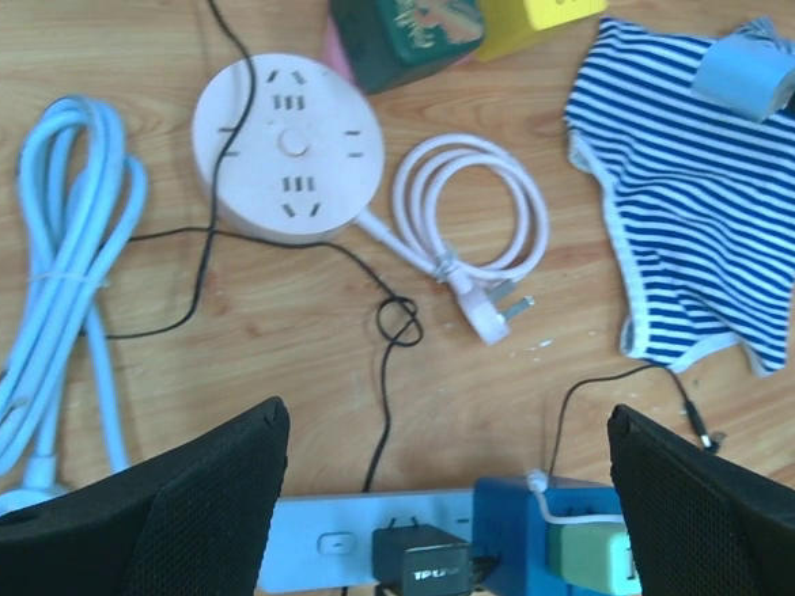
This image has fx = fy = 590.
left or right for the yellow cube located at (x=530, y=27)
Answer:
right
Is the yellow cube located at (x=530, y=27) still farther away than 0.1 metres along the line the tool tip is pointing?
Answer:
yep
